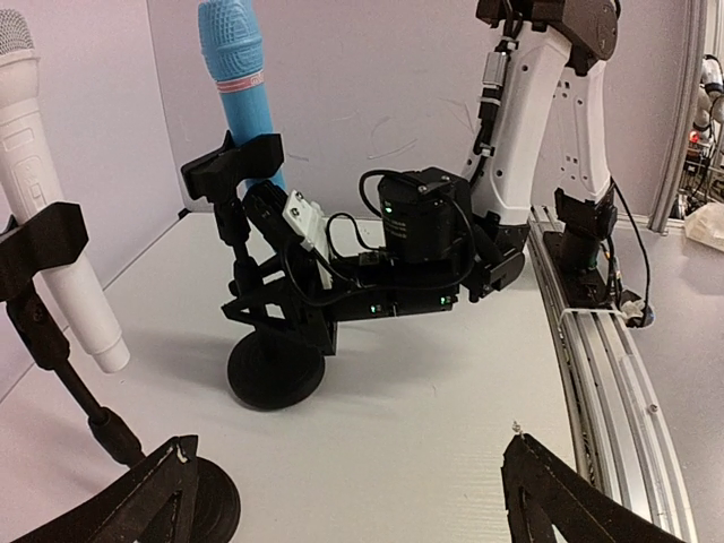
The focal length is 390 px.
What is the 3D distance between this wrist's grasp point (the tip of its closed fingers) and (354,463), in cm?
26.6

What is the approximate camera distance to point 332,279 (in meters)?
0.31

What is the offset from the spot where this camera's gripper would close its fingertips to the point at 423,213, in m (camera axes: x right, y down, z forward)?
(0.051, -0.089, 0.171)

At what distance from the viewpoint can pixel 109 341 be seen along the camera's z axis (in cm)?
21.1

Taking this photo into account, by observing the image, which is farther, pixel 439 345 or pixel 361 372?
pixel 439 345

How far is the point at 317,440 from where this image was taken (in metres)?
0.35

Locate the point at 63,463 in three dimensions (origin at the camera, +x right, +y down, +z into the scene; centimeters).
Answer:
(-31.7, 21.9, 30.3)

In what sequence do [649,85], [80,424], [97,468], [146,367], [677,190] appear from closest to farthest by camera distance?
[97,468], [80,424], [146,367], [649,85], [677,190]

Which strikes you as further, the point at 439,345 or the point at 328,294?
the point at 439,345

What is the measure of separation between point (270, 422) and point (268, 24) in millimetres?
650

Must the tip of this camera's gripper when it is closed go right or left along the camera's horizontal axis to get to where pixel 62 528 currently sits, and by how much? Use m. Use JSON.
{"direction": "left", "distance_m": 0.053}

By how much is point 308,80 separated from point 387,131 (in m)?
0.17

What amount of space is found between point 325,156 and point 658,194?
2.266 ft

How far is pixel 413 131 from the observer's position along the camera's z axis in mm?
664

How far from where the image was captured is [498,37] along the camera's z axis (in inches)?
10.93

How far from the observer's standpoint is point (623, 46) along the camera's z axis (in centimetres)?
48.8

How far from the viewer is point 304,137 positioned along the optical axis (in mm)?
711

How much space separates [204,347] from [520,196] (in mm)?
403

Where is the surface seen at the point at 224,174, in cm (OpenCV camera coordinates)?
(-9.3, -6.6, 26.8)

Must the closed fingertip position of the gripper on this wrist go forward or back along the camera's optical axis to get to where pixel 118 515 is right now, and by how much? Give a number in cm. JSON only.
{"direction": "back", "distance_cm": 3.9}

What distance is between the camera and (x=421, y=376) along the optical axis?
16.10 inches

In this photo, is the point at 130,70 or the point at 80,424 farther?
the point at 130,70

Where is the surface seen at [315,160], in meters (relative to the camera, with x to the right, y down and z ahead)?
(-0.070, -0.205, 0.733)

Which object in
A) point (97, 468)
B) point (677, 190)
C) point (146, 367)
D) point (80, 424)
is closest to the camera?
point (97, 468)

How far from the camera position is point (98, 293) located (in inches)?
8.09

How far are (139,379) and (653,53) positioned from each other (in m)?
0.97

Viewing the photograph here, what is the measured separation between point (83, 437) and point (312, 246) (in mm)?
351
